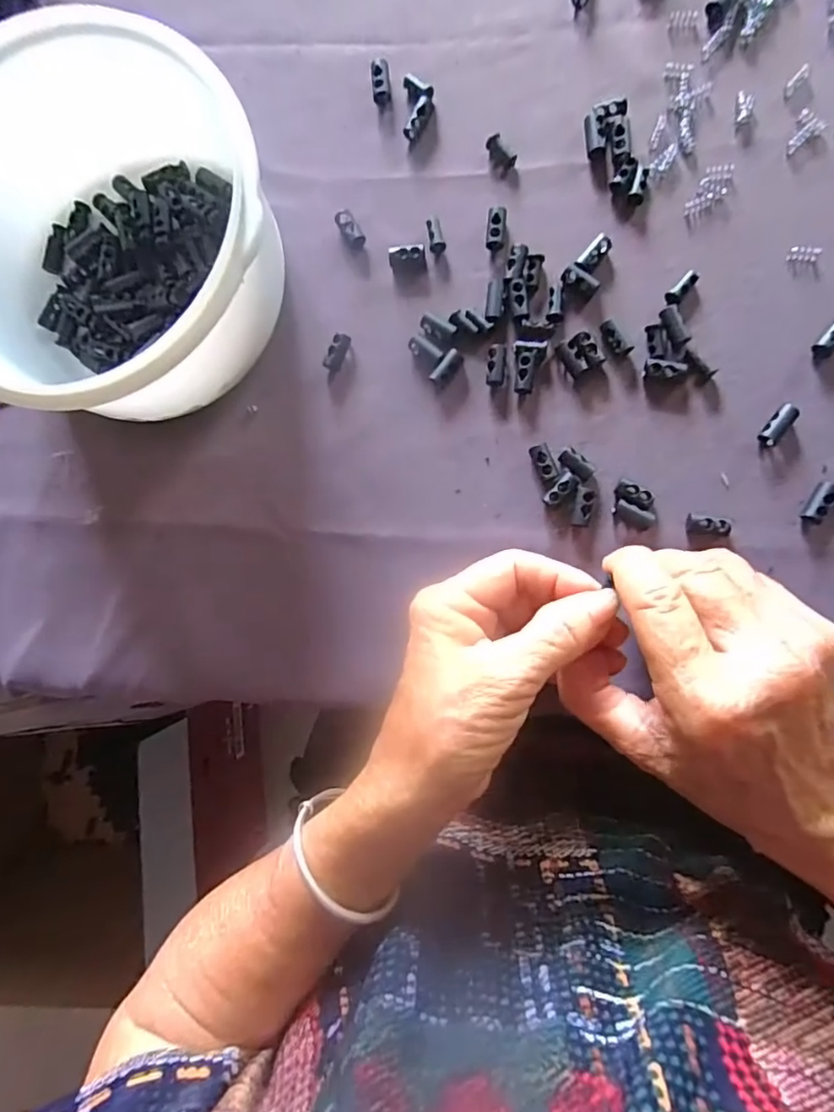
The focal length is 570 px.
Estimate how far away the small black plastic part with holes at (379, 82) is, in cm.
28.8
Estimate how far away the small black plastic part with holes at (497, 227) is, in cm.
28.0
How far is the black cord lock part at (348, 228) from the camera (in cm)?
29.1
